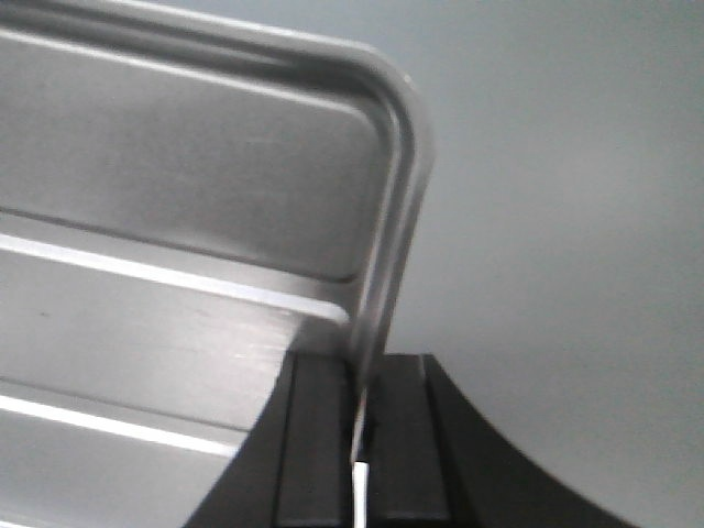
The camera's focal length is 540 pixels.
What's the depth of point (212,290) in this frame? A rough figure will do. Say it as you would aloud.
one hundred eighteen millimetres
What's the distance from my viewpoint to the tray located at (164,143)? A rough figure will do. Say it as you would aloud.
one hundred twelve millimetres
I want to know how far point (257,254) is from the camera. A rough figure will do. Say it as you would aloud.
one hundred sixteen millimetres
